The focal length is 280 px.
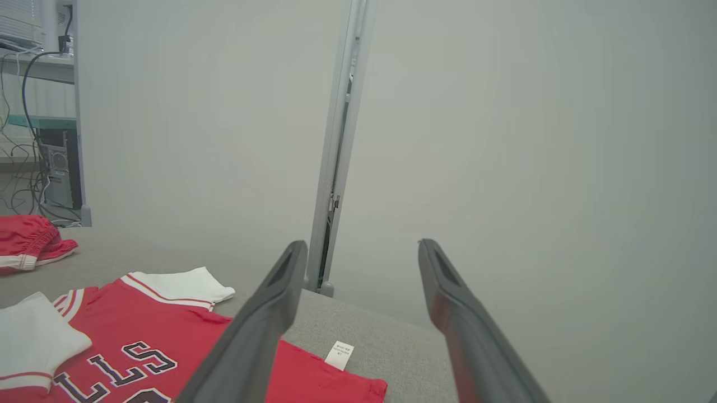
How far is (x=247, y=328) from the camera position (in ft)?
0.219

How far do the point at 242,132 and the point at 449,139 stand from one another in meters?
0.533

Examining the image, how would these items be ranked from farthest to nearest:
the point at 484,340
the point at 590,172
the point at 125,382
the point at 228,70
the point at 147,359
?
the point at 228,70 > the point at 590,172 > the point at 147,359 > the point at 125,382 > the point at 484,340

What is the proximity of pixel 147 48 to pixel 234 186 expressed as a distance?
1.535 feet

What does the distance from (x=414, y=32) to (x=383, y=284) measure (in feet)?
1.938

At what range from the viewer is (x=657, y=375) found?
1.901 feet

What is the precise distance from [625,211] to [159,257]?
90.7cm

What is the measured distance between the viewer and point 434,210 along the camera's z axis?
655 millimetres

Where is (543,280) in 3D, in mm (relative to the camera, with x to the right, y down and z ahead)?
(414, 131, 615)

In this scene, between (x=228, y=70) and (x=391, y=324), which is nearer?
(x=391, y=324)

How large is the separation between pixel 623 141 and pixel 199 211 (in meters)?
1.062

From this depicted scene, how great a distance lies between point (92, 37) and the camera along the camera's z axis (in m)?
0.820

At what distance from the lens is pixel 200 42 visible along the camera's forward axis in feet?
2.364

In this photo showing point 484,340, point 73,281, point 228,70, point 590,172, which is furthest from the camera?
point 228,70

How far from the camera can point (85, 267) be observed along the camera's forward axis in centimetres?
41.6

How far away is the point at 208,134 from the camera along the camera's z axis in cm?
77.7

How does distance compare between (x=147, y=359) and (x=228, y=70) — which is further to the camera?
(x=228, y=70)

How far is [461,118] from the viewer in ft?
1.958

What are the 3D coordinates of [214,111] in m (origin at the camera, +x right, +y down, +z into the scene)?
(-0.394, -0.306, 0.754)

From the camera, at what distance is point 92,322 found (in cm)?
30.6

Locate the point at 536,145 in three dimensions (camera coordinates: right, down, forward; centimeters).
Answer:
(36.6, -15.8, 56.6)

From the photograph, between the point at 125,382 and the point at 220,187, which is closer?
the point at 125,382

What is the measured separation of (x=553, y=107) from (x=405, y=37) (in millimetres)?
339
